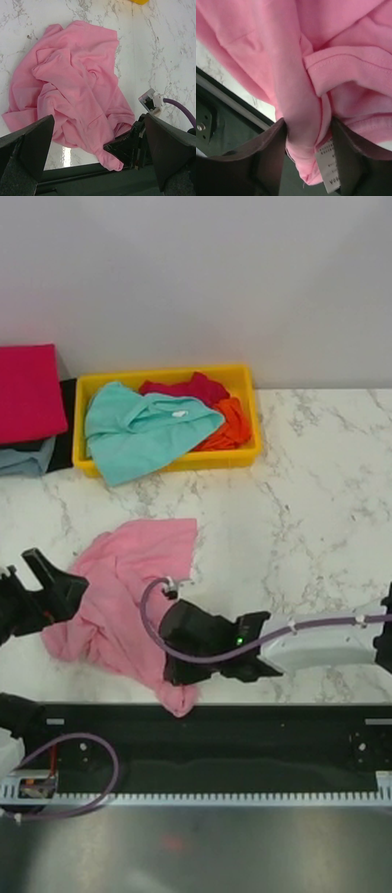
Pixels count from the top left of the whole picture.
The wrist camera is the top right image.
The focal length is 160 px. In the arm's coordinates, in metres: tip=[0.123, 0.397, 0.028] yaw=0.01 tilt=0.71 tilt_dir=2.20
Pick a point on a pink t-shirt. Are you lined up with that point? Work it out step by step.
Pink t-shirt: pixel (366, 61)
Where the gripper would land, going straight down: (309, 121)
Gap right in the picture ≈ 0.046 m
Gap up in the picture ≈ 0.056 m
Picture right, in the arm's axes = (cos(yaw), sin(yaw)) = (cos(0.01), sin(0.01)) = (1.000, 0.010)
Picture up, in the arm's axes = (-sin(yaw), cos(yaw)) = (-0.010, 1.000)
Move = gap right × picture right + gap up × picture up = 0.046 × (1.000, 0.010) + 0.056 × (-0.010, 1.000) = (0.045, 0.056) m
New position = tip + move = (0.123, 0.397) + (0.045, 0.056) = (0.168, 0.453) m
Length of the move = √(0.045² + 0.056²) = 0.072 m
Lined up (within 0.02 m)? 0.072 ≥ 0.02, so no
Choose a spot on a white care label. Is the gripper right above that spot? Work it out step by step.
White care label: pixel (329, 166)
Where the gripper would land, going straight down: (309, 121)
Gap right in the picture ≈ 0.023 m
Gap up in the picture ≈ -0.035 m
Picture right, in the arm's axes = (cos(yaw), sin(yaw)) = (cos(0.01), sin(0.01)) = (1.000, 0.010)
Picture up, in the arm's axes = (-sin(yaw), cos(yaw)) = (-0.010, 1.000)
Move = gap right × picture right + gap up × picture up = 0.023 × (1.000, 0.010) + (-0.035) × (-0.010, 1.000) = (0.023, -0.035) m
New position = tip + move = (0.123, 0.397) + (0.023, -0.035) = (0.146, 0.362) m
Length of the move = √(0.023² + (-0.035)²) = 0.042 m
Lined up (within 0.02 m)? 0.042 ≥ 0.02, so no
